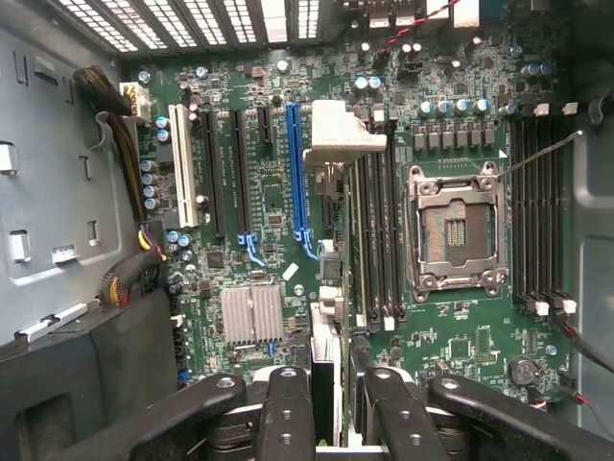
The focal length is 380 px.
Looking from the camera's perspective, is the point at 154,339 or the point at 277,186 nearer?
the point at 154,339

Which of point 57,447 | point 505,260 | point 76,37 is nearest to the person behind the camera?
point 57,447

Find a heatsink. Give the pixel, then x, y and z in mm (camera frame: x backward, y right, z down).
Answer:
(251,311), at (-282, -40, 57)

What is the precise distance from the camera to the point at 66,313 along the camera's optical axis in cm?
18.9

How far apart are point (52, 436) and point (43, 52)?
18.4 centimetres

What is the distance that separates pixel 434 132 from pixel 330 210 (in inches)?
3.77

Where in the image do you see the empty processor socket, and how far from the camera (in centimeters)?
[456,231], 28.3 centimeters

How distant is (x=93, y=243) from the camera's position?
8.80 inches

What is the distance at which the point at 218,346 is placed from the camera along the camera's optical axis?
0.956 feet

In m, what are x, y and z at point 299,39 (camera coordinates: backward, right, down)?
(-0.261, -0.004, -0.136)

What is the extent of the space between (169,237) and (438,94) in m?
0.223

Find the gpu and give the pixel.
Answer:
[326, 289]

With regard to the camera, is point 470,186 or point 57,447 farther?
point 470,186

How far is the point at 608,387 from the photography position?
0.864 feet

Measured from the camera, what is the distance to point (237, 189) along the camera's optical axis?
10.80 inches

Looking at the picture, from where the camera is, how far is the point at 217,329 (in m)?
0.289

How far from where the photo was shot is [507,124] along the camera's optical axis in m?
0.278

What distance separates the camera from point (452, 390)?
0.100 metres

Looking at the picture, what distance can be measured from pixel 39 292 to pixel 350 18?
0.254m

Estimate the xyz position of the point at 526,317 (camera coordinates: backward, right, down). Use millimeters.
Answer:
(-293, 172, 64)
